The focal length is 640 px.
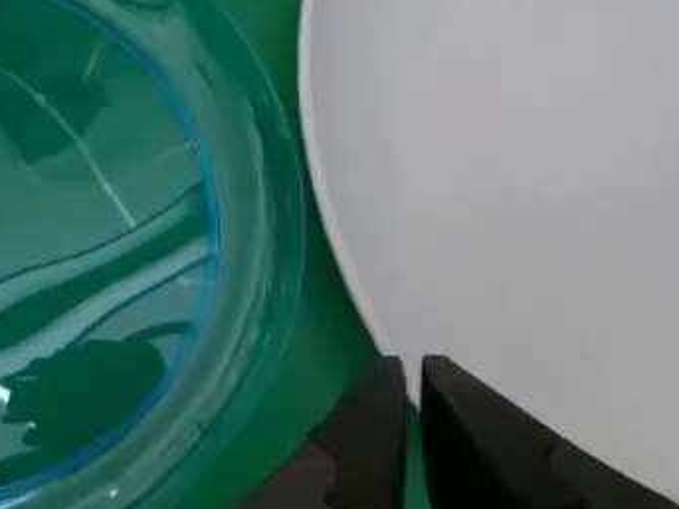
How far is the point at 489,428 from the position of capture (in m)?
0.075

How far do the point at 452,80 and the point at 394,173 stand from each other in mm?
32

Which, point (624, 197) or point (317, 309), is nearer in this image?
point (317, 309)

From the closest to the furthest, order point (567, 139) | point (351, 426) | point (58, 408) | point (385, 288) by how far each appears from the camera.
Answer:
1. point (351, 426)
2. point (58, 408)
3. point (385, 288)
4. point (567, 139)

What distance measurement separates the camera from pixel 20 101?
0.132 metres

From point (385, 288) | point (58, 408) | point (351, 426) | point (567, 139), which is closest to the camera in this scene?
point (351, 426)

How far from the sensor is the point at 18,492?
4.64 inches

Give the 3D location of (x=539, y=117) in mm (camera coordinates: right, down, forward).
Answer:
(53, -36, 172)

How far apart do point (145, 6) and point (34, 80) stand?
0.096ft

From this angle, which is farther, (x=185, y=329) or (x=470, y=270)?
(x=470, y=270)

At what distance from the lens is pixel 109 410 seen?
0.413ft

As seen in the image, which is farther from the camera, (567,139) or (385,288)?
(567,139)

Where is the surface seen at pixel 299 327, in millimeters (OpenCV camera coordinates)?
(-9, 16, 141)

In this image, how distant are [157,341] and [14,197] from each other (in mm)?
40

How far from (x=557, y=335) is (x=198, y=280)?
3.48 inches

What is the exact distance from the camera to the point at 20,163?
131 millimetres

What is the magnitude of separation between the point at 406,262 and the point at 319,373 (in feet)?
0.105

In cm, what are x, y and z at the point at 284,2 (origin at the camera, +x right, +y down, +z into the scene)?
(-1.3, -6.0, 15.5)

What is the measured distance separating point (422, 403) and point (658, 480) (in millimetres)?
99

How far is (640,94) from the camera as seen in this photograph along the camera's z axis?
7.35 inches

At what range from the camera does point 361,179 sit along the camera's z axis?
0.481ft

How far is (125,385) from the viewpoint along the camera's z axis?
0.128 meters

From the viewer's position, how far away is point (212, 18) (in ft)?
0.485
